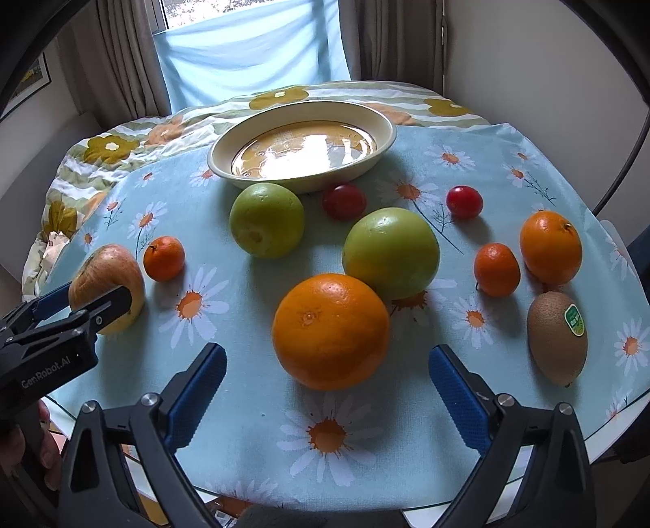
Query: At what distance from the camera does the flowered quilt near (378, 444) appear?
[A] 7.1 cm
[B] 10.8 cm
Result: [B] 10.8 cm
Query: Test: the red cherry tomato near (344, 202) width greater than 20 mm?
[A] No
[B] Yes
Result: [B] Yes
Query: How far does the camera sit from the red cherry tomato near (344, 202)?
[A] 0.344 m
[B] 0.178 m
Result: [B] 0.178 m
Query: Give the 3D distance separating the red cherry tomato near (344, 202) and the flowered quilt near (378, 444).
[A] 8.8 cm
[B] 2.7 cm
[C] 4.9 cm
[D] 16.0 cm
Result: [D] 16.0 cm
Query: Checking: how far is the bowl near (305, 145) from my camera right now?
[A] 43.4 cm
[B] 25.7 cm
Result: [B] 25.7 cm
